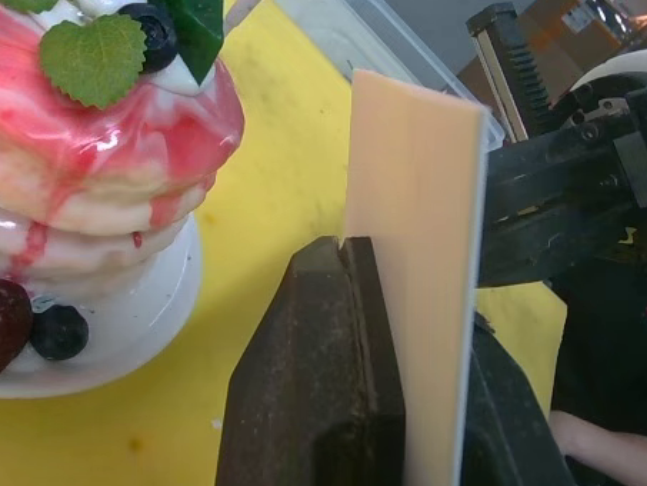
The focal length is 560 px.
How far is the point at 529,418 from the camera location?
6.3cm

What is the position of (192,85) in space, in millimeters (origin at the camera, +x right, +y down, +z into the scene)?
(-29, -34, 119)

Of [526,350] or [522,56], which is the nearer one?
[522,56]

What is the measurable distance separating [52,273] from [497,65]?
0.435 feet

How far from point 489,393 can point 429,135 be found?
0.03 m

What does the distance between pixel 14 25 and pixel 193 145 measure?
40 millimetres

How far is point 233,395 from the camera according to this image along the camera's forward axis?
0.207ft

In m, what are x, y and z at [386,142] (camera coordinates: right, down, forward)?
(0.009, -0.014, 0.079)

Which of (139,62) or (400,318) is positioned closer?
(400,318)

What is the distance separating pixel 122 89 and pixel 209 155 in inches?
1.20

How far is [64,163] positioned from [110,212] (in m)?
0.02

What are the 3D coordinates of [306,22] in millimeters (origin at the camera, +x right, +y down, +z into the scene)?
(-15, -184, 458)

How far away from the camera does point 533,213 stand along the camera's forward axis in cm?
13.5

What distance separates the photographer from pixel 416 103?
2.54 inches

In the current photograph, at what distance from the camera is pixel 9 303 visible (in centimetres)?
11.0

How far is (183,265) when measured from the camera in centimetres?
16.8

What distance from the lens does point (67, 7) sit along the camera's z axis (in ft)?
0.33

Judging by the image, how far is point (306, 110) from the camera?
326 millimetres

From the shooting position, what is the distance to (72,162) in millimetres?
98

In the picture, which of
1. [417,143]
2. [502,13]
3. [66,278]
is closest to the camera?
[417,143]

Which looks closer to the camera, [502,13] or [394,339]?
[394,339]

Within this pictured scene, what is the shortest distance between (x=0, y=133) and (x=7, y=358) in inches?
1.83

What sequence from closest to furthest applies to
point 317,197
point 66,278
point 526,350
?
1. point 66,278
2. point 317,197
3. point 526,350
